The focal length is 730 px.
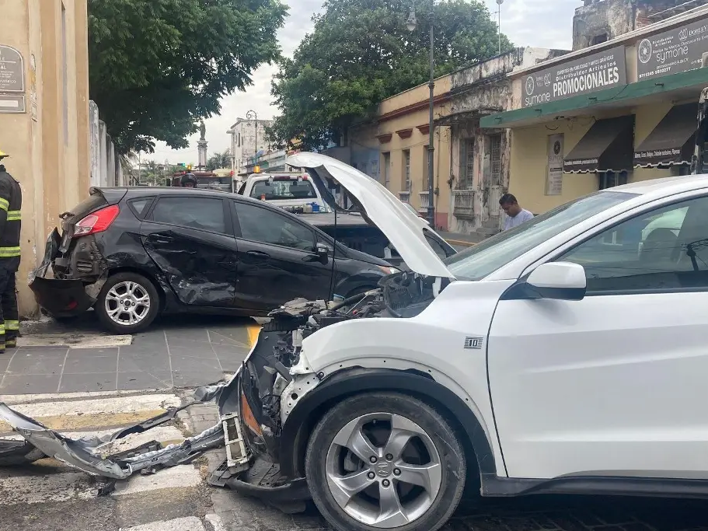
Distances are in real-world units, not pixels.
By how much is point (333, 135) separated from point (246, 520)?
34.4 metres

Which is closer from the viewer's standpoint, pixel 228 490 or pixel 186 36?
pixel 228 490

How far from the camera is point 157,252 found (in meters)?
7.53

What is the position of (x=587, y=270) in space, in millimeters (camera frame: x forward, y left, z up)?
(3323, -1064, -25)

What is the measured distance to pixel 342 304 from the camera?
4481mm

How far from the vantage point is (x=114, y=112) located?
2445cm

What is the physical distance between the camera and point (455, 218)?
1044 inches

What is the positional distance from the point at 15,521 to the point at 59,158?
7217 millimetres

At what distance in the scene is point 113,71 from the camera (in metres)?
19.4

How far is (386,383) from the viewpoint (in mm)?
3282

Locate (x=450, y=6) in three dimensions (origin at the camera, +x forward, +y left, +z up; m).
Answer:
(36.31, -4.79, 12.85)

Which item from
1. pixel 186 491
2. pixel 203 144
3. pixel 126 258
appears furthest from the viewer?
pixel 203 144

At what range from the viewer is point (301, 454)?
3449 millimetres

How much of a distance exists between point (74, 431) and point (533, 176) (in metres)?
19.1

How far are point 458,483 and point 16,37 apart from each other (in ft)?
23.1

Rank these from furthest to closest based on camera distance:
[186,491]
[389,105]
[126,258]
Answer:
[389,105]
[126,258]
[186,491]

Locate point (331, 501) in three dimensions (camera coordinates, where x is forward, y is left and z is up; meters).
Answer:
(3.37, 0.10, -1.09)

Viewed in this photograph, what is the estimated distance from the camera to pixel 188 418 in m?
5.22

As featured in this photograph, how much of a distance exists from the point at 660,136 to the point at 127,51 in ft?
44.2

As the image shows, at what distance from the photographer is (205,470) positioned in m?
4.25

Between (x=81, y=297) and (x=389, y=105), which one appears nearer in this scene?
(x=81, y=297)

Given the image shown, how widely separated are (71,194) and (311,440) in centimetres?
936
